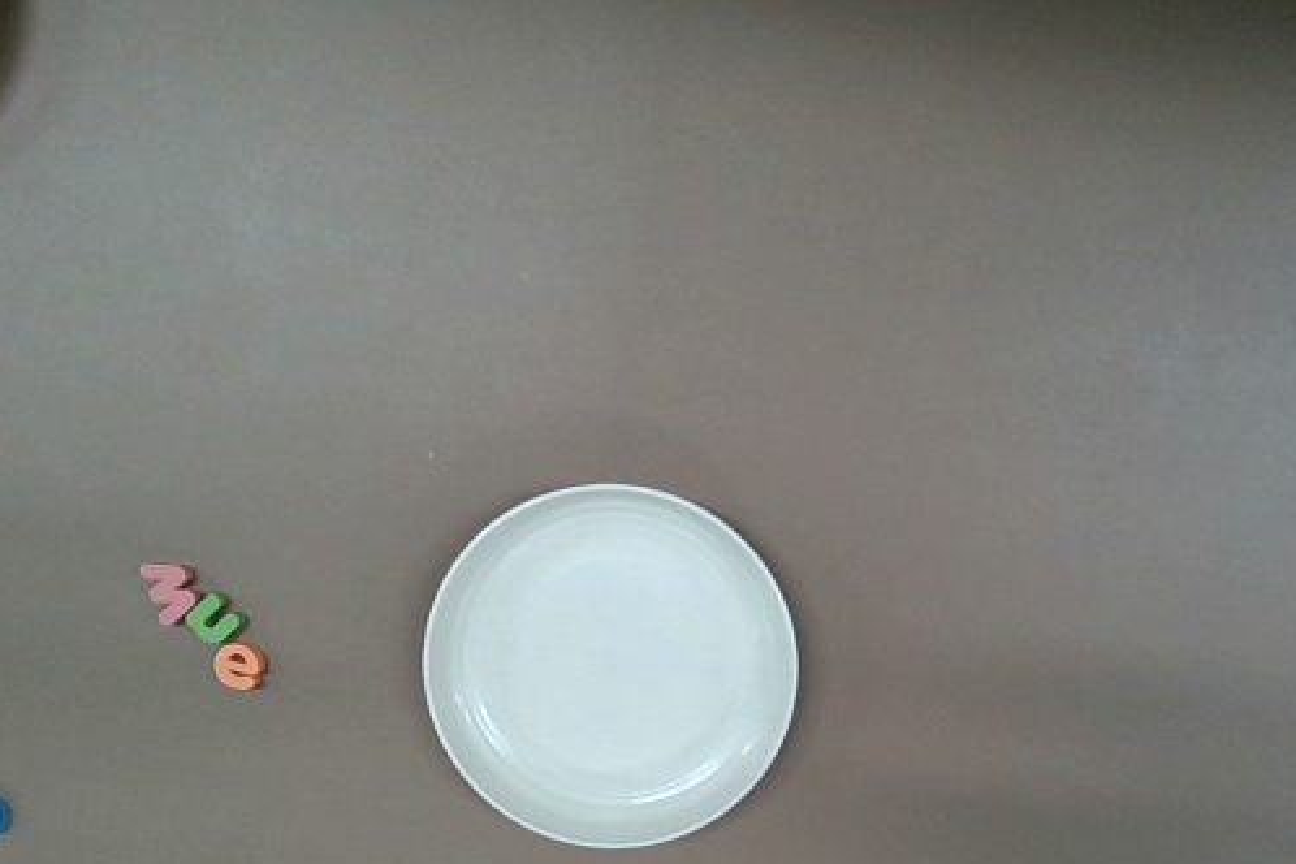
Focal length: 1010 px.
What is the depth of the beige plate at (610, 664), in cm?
54.0
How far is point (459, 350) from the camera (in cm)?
53.3
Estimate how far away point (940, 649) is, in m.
0.552
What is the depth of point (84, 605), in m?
0.562
